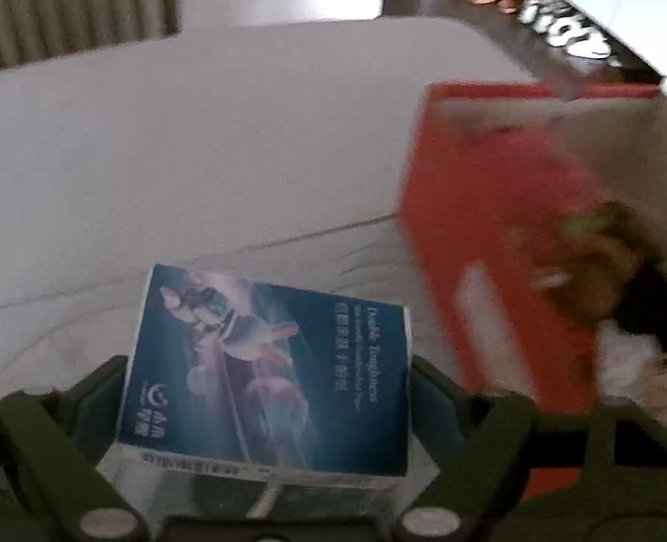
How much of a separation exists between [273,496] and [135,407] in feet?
0.519

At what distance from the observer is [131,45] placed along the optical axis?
1.626 feet

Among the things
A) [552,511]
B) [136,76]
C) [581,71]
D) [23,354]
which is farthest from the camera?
[581,71]

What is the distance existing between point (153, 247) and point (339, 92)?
0.737 feet

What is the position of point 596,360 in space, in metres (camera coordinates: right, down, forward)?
(0.143, 0.049, 0.270)

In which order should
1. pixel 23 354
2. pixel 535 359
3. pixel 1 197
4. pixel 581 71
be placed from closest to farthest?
pixel 535 359, pixel 23 354, pixel 1 197, pixel 581 71

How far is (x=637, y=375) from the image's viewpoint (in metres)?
0.262

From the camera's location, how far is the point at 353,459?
0.129 metres

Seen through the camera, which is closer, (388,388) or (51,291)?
(388,388)

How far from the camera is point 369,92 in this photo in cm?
47.1

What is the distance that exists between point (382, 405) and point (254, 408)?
3.3cm

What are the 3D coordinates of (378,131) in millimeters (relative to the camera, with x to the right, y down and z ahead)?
(38, -113, 439)

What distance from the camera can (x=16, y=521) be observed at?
0.179 ft

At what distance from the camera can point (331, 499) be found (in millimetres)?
259

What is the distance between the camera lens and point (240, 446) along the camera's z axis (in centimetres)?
12.4

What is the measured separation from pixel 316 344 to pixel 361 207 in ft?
0.822

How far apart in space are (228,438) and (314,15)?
4.426ft

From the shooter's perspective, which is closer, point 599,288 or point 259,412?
point 259,412

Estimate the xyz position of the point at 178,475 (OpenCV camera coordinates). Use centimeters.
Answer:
(-7.7, 10.6, 25.9)

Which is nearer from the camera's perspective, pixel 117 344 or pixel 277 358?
pixel 277 358

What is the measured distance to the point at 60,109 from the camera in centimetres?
42.7

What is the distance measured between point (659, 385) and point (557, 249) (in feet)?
0.315

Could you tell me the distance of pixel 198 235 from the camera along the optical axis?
0.356 meters
